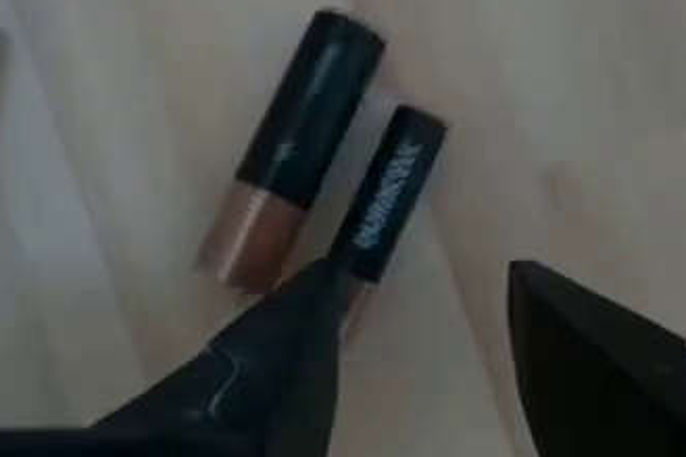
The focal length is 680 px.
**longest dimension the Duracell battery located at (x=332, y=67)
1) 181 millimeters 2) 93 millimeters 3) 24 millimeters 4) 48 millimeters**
4)

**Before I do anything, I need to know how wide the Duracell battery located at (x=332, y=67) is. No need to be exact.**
13 millimeters.

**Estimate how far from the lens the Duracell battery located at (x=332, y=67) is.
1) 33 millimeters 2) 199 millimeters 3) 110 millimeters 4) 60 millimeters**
3)

